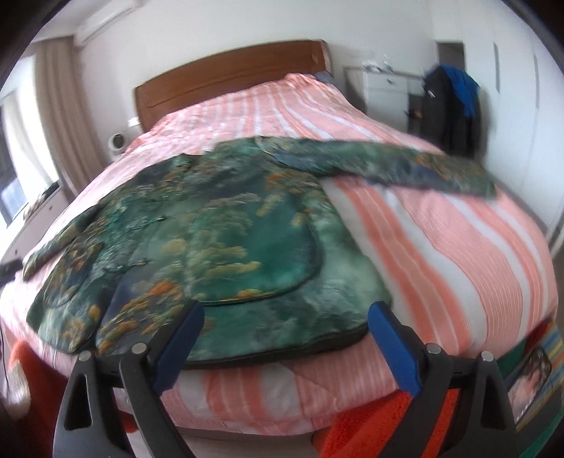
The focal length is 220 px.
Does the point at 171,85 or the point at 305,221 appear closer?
the point at 305,221

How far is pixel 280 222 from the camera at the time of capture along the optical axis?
8.97 inches

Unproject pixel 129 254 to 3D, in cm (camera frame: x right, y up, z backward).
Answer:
(-20.2, -1.7, -23.3)

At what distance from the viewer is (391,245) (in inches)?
8.86

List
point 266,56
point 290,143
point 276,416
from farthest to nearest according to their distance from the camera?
point 266,56
point 290,143
point 276,416

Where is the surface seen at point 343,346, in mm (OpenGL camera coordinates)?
(47, -82, -150)

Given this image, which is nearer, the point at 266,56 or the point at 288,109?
the point at 288,109

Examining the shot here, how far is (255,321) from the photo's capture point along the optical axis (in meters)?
0.150

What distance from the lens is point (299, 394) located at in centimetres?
14.0

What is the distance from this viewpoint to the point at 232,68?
1.469 meters

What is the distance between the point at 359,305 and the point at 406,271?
89mm

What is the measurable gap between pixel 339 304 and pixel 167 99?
7.611 feet

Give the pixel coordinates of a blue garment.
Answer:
(463, 90)

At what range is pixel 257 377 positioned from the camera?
0.150 meters

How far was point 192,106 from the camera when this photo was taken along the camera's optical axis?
1502 mm

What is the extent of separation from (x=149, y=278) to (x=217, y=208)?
0.122m

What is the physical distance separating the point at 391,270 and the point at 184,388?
0.752 feet

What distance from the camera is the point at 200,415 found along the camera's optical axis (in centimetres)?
13.5

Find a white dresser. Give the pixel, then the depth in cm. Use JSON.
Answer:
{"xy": [384, 88], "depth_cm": 142.9}
